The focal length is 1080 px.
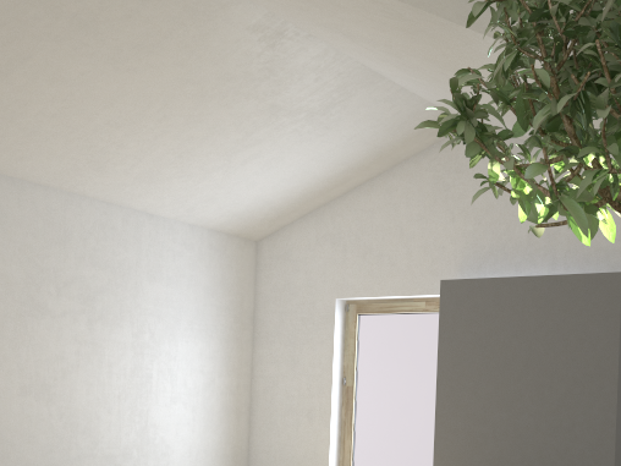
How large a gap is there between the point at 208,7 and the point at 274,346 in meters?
4.45

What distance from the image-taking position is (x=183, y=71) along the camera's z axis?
7.99m

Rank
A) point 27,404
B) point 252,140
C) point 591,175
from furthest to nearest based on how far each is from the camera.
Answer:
point 252,140, point 27,404, point 591,175

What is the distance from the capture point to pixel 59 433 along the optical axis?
28.9 ft

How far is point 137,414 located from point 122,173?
7.08ft

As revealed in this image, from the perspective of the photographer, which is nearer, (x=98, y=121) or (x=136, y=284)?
(x=98, y=121)

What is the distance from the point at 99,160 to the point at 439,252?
128 inches

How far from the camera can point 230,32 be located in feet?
25.3

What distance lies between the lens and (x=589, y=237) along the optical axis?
2.00 m

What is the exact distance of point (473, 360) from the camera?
30.9 feet

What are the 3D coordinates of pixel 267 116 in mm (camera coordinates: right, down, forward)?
(-353, -911, 8955)

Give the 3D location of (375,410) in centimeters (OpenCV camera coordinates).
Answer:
(64, 171, 1046)

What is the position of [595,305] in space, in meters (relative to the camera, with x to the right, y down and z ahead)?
(2.31, 0.59, 8.92)

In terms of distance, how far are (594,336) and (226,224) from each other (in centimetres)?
372

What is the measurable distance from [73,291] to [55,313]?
0.93 ft

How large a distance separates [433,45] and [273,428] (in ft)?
17.5

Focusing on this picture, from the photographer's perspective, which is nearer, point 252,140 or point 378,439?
point 252,140

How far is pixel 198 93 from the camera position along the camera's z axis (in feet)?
27.3

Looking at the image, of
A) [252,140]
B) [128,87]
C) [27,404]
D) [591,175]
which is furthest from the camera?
[252,140]

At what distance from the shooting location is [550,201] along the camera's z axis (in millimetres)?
2017

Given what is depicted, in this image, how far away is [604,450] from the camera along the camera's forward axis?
8.66m

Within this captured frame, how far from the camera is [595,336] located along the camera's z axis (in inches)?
349

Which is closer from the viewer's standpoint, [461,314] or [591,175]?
[591,175]
